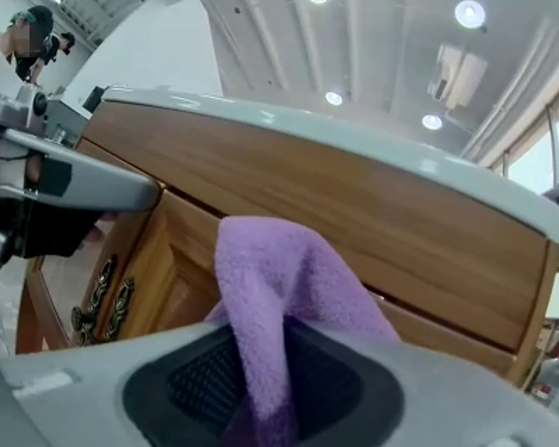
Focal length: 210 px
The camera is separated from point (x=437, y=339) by 8.6 cm.
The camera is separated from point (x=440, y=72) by 329.7 cm.
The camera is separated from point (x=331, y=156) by 12.8 cm.
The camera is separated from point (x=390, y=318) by 9.7 cm.
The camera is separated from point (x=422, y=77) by 435.7 cm.
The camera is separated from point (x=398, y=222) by 10.8 cm.
